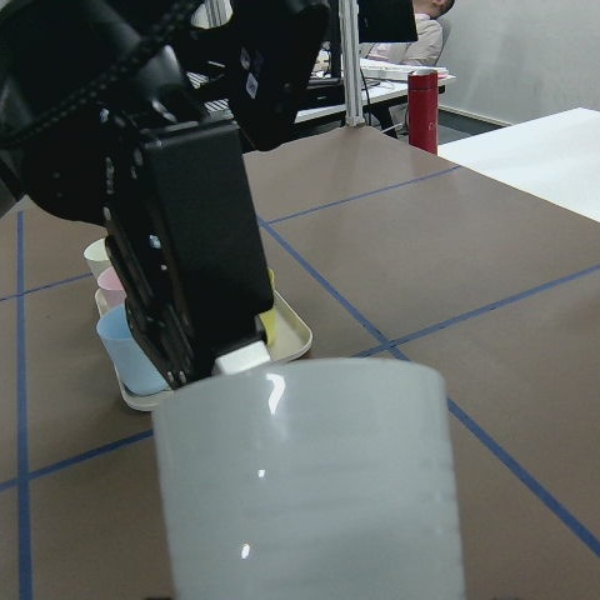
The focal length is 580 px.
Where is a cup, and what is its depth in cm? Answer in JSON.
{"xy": [138, 374], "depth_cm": 60.7}
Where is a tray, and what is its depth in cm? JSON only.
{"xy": [291, 344], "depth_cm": 67.1}
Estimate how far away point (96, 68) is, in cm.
20.6
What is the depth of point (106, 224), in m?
0.243
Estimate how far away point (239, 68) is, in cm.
26.6
